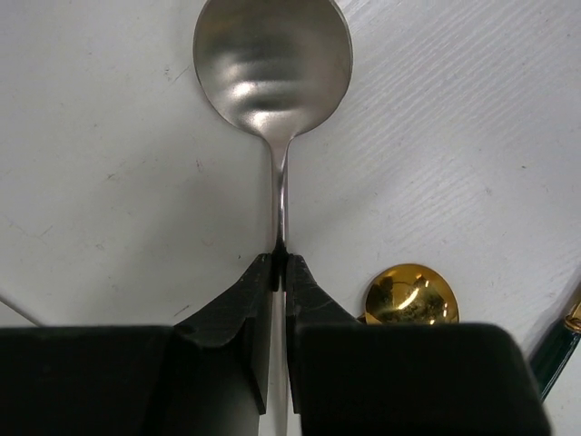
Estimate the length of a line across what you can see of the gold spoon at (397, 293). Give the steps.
Physical size ≈ 3.9 cm
Edges: (368, 293), (453, 294)
Size in pixels = √((453 − 368)² + (294 − 293)²) = 85 px
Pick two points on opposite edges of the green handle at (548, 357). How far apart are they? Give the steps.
Physical size ≈ 1.5 cm
Edges: (536, 350), (563, 366)
Size in pixels = √((563 − 536)² + (366 − 350)²) = 31 px
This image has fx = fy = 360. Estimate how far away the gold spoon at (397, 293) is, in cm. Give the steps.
Depth = focal length × physical size / size in pixels = 360 × 3.9 / 85 = 16.5 cm
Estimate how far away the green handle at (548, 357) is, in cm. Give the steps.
Depth = focal length × physical size / size in pixels = 360 × 1.5 / 31 = 17.4 cm
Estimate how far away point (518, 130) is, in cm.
13.3
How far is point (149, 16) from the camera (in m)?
0.11
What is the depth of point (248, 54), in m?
0.12
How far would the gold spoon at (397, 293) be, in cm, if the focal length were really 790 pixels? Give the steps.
Depth = focal length × physical size / size in pixels = 790 × 3.9 / 85 = 36.2 cm
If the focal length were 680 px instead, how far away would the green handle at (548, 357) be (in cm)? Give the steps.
Depth = focal length × physical size / size in pixels = 680 × 1.5 / 31 = 32.9 cm
